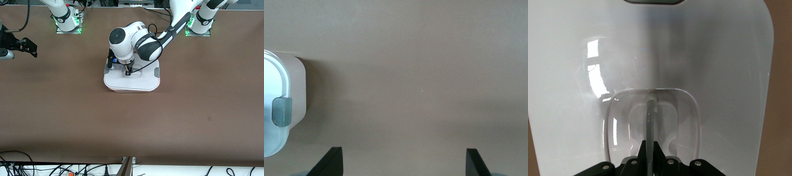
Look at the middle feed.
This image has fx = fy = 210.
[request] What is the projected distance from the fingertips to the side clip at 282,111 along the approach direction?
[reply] 283mm
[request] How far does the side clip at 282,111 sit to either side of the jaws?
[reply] left by 284mm
